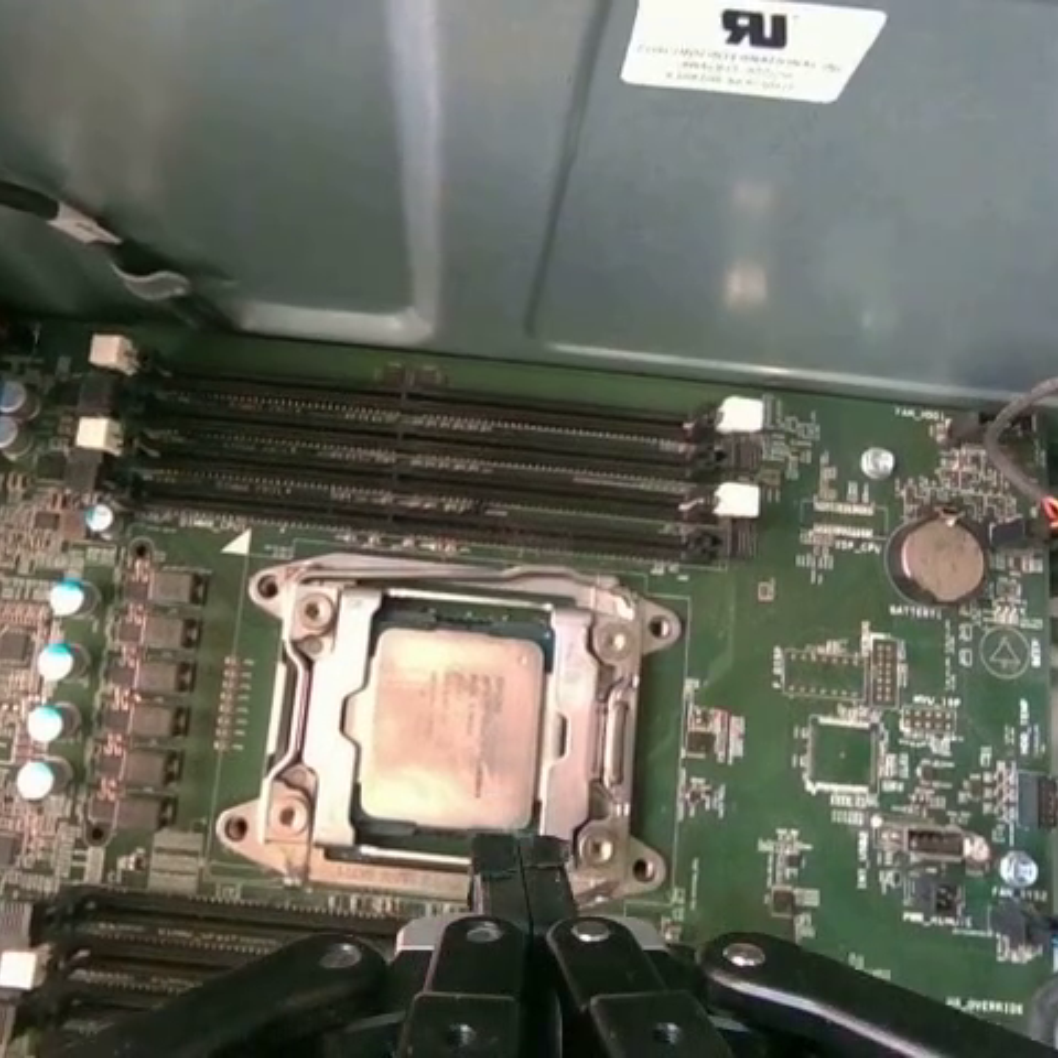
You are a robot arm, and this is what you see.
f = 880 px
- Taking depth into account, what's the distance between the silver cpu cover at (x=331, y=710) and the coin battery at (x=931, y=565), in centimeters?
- About 14.5 cm.
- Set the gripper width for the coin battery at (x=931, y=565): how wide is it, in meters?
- About 0.023 m.
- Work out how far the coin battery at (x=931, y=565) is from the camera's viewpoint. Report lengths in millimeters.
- About 207 mm.
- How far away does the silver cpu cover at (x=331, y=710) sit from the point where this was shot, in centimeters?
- About 19.8 cm.
